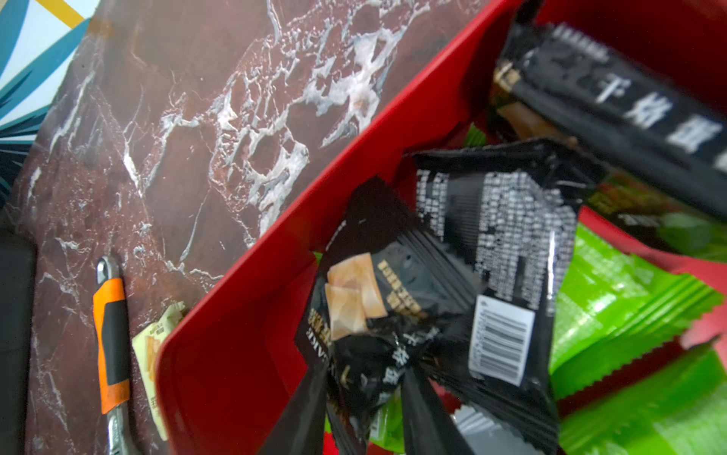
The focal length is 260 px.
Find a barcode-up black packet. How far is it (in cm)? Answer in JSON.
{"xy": [501, 198], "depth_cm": 7.0}
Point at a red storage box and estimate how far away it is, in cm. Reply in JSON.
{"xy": [231, 365], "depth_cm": 12.8}
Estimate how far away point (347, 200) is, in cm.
9.1
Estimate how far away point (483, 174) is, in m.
0.07
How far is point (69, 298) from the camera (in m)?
0.27
